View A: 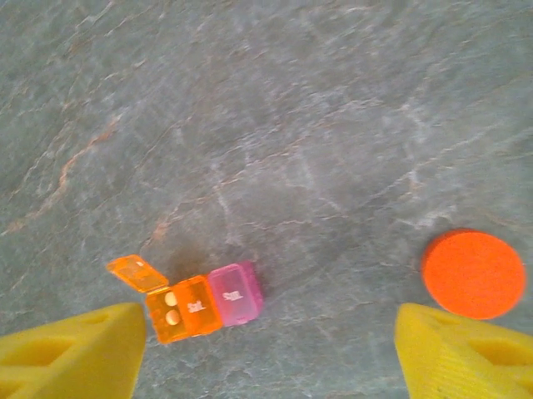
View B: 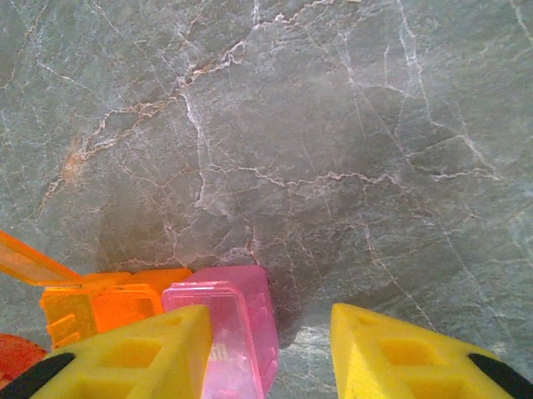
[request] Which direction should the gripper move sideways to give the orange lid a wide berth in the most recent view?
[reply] right
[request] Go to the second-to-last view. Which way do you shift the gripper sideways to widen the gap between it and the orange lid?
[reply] left
